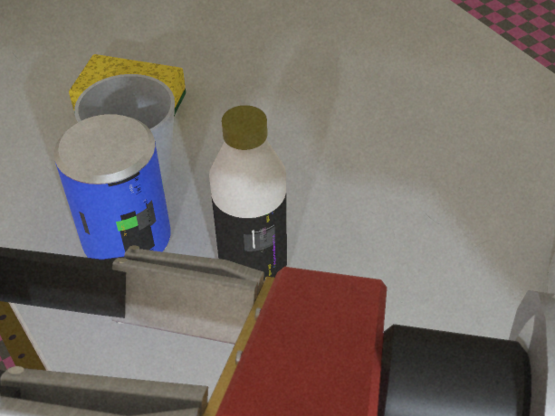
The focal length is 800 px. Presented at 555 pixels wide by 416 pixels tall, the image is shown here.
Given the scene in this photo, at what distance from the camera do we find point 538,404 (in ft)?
0.795

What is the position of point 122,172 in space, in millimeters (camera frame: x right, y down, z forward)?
(-111, -26, 579)

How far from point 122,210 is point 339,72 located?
1.054 feet

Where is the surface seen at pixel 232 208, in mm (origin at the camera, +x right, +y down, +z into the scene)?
(-31, 0, 556)

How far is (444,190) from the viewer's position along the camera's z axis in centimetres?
71.2

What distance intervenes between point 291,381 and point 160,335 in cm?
38.5

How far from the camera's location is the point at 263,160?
0.541 metres

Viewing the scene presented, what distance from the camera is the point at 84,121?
2.017 feet

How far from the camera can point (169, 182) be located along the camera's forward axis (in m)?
0.724

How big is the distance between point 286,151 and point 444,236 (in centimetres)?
17.1

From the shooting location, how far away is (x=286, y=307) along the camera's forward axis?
0.293 meters

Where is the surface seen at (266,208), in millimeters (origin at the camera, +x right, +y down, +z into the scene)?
(-8, 0, 559)

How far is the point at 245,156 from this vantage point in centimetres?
53.4

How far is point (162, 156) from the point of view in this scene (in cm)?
68.9

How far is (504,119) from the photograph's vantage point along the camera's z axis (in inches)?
30.47
